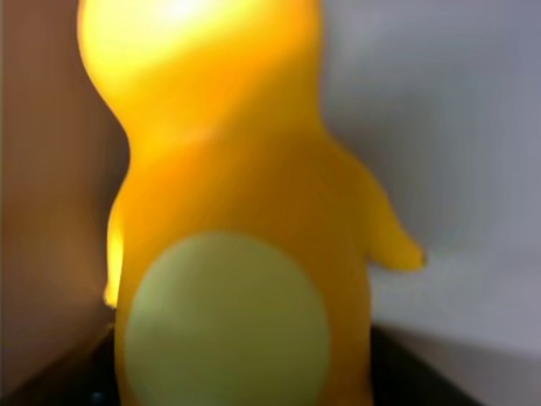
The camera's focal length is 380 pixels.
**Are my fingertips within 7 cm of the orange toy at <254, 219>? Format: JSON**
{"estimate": true}

